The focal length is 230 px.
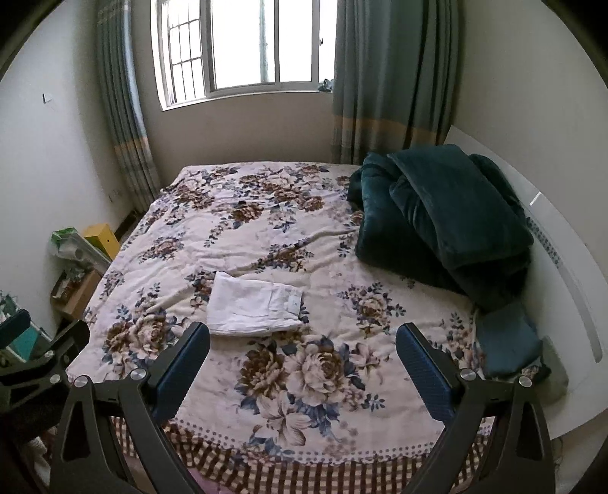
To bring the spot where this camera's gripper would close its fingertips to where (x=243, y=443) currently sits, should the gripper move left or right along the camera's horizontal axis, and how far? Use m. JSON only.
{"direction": "left", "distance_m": 0.148}

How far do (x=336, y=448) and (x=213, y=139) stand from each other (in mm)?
2031

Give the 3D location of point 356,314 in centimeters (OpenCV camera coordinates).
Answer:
(17.8, 18.9, 73.8)

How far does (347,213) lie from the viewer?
1096mm

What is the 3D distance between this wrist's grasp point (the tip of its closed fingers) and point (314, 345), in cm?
58.0

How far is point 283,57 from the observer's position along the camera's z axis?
49.37 inches

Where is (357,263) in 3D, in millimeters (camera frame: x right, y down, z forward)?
(215, 24, 890)

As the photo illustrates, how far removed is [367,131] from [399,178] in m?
0.753

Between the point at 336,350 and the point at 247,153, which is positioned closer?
the point at 336,350

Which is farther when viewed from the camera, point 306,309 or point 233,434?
point 306,309

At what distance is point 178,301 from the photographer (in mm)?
744

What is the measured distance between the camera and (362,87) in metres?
1.191

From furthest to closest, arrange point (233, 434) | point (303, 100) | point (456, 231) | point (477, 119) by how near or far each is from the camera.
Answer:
point (303, 100)
point (477, 119)
point (456, 231)
point (233, 434)

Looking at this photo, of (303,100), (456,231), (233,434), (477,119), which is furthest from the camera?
(303,100)

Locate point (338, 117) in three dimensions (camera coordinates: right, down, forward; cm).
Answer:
(25.2, -94.1, 137.8)

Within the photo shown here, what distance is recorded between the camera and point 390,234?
79.9cm

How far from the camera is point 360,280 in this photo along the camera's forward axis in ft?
2.736

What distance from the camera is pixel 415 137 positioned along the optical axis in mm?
1390

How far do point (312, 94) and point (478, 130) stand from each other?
3.714ft

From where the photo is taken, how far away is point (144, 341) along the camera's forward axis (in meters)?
0.622

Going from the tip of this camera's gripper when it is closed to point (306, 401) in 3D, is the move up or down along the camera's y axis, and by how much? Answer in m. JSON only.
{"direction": "down", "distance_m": 0.349}

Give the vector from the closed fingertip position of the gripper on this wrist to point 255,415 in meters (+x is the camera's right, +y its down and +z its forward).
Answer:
(-0.123, 0.379, 0.375)

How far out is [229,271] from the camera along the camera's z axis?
84.3 cm

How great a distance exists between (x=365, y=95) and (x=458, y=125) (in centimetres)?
69.5

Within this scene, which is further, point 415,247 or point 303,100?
point 303,100

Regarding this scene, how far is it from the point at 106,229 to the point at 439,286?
2.119 metres

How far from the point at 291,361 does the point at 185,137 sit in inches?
74.39
